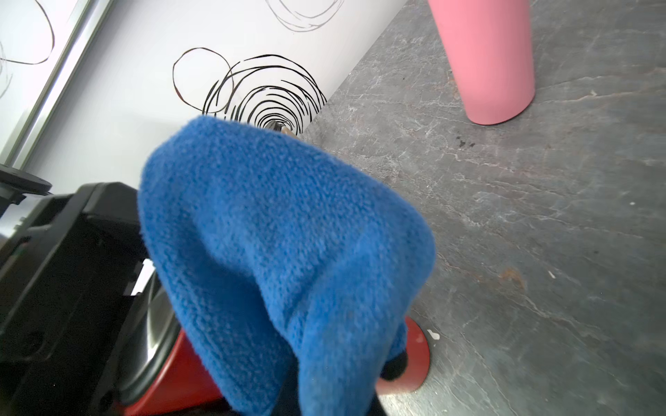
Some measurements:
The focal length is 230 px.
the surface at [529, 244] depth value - 201mm
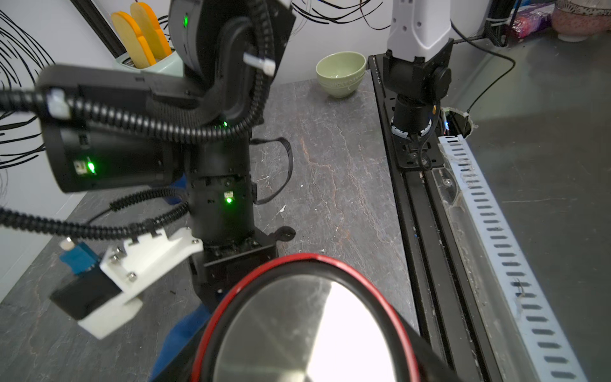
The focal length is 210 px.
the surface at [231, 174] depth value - 178mm
